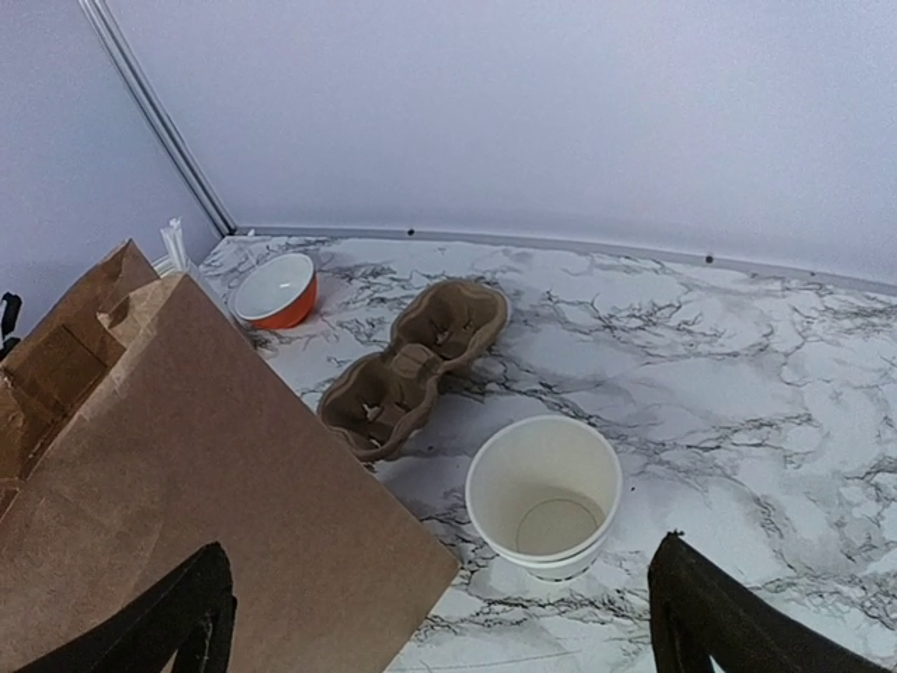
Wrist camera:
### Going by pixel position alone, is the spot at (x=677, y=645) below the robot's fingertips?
yes

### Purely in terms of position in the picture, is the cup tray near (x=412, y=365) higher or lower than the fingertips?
higher

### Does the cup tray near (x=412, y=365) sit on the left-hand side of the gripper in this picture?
yes

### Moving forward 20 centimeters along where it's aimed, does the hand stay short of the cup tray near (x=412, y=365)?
yes

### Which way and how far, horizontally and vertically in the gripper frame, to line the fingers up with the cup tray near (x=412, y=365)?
2.2 centimeters left, 13.5 centimeters down

